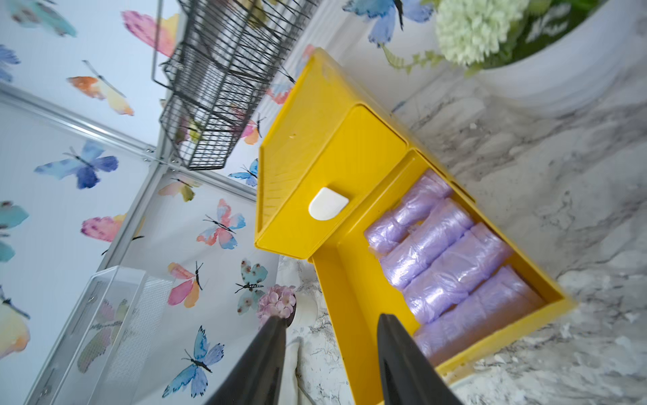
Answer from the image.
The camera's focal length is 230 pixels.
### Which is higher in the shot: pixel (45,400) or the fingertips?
In the shot, the fingertips appear higher than pixel (45,400).

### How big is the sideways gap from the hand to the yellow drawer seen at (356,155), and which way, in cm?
For the fingers to line up with the yellow drawer seen at (356,155), the hand should shift 2.7 cm to the right.

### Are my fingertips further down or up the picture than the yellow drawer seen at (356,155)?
In the picture, the fingertips appear further down.

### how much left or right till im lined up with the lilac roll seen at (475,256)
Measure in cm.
Centering the tool tip on the lilac roll seen at (475,256) calls for a sideways translation of 12.3 cm to the right.

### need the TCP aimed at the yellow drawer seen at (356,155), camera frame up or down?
The gripper, to aim squarely at the yellow drawer seen at (356,155), must move in the image up.

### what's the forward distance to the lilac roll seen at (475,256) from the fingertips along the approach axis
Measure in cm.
Along the gripper's pointing direction, the lilac roll seen at (475,256) lies ahead of the fingertips by 8.8 cm.

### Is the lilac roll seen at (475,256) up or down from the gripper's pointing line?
For pointing at the lilac roll seen at (475,256), the required vertical shift in the gripper frame is down.

